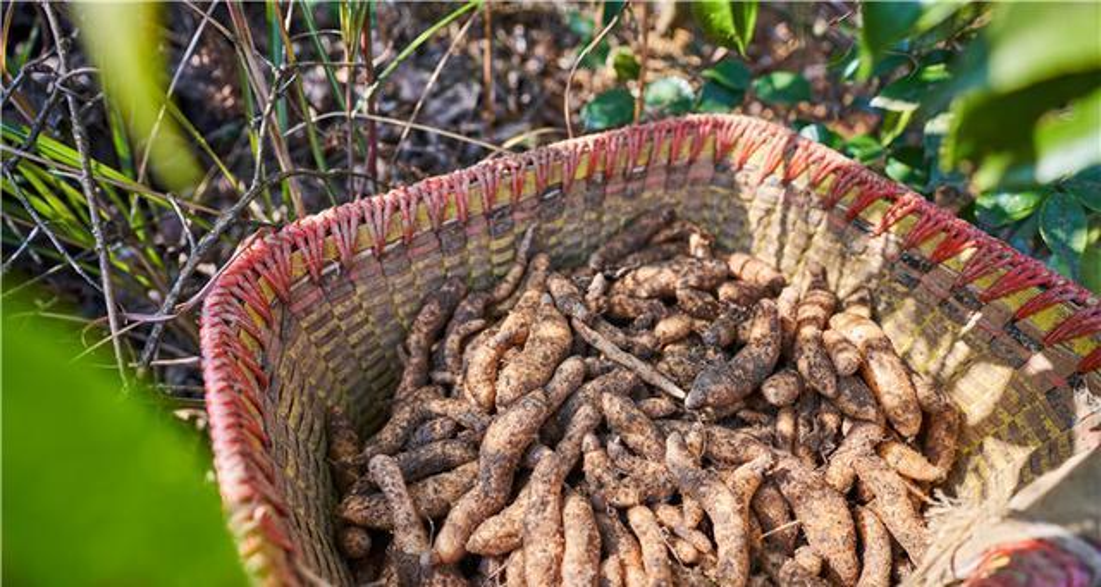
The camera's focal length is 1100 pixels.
farther of the twig at (210, 240) and the broad green leaf at (1003, 136): The twig
point (793, 257) depth: 91 centimetres
range to point (38, 381): 39 centimetres
